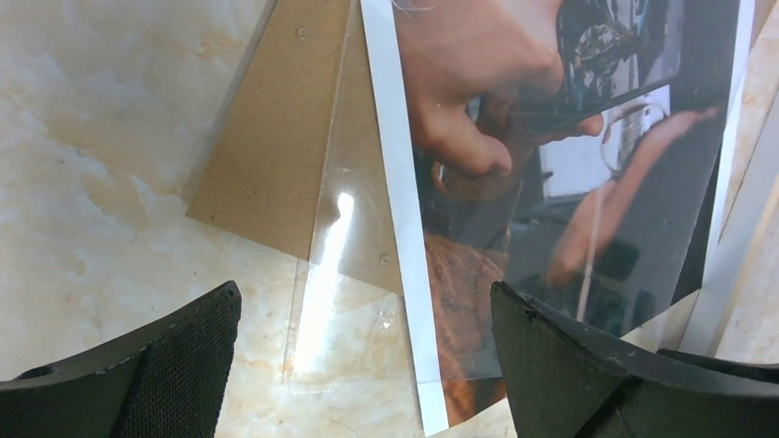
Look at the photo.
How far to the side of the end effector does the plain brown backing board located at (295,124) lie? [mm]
30 mm left
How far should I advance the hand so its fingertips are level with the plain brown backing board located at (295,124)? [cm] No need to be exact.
7 cm
